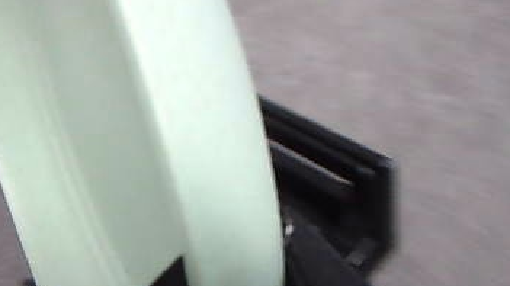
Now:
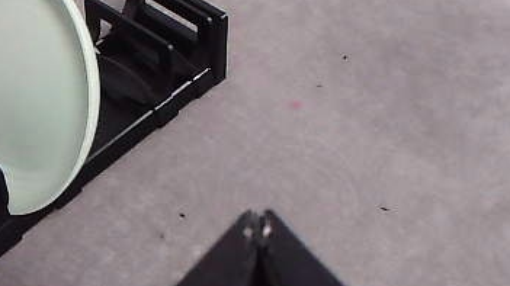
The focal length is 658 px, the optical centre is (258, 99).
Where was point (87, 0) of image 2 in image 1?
hidden
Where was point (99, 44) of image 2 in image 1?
hidden
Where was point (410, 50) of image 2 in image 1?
out of view
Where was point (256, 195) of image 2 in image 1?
out of view
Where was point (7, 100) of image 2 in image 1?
out of view
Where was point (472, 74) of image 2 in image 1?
out of view
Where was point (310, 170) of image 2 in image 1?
out of view
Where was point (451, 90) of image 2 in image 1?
out of view
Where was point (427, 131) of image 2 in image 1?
out of view
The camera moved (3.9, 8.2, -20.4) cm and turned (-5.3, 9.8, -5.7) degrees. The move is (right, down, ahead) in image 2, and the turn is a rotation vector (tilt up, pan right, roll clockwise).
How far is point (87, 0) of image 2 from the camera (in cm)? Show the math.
Match in image 1: hidden, so can't triangulate
Estimated depth ≈ 59.9 cm
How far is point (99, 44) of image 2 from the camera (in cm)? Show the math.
Match in image 1: hidden, so can't triangulate
Estimated depth ≈ 62.7 cm
